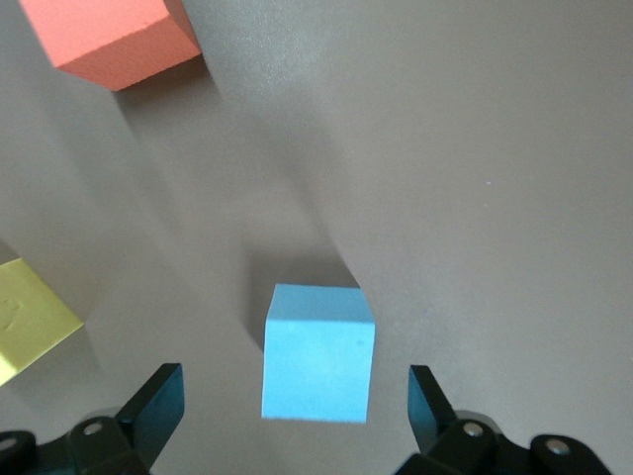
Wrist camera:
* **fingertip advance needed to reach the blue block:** 4.7 cm
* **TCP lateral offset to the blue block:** right 1.0 cm
